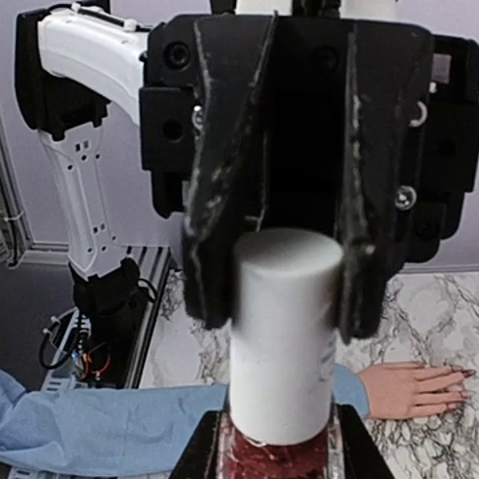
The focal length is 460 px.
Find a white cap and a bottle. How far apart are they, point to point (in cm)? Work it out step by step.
White cap: at (288, 267), depth ≈ 5.7 cm
Bottle: at (279, 463), depth ≈ 6.3 cm
Offset across the image ≈ 3.3 cm
Depth offset = 6.3 - 5.7 = 0.6 cm
Distance = sqrt(offset across the image^2 + depth offset^2) = sqrt(3.3^2 + 0.6^2) = 3.4 cm
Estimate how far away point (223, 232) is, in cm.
6.1
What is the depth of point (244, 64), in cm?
8.9
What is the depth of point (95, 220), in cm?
49.7
